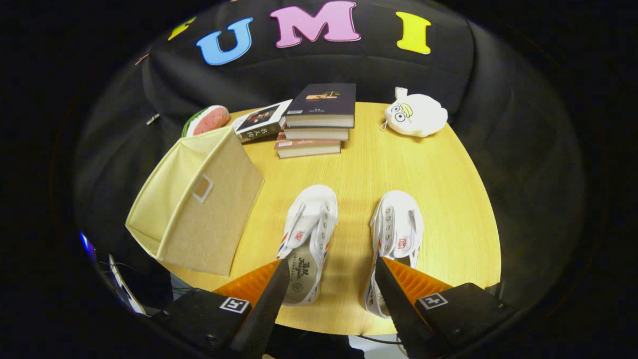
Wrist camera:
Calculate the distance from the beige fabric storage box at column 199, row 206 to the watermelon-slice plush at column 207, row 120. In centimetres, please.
I'd say 52.4 centimetres.

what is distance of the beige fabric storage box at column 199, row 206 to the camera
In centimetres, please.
Somewhere near 21.4 centimetres.

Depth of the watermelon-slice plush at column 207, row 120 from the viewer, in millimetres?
548 millimetres or so.

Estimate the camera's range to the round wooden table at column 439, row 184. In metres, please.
The round wooden table at column 439, row 184 sits about 0.323 metres away.

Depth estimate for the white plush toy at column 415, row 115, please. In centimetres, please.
Approximately 39.3 centimetres.

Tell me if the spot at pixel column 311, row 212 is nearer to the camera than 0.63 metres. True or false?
True.

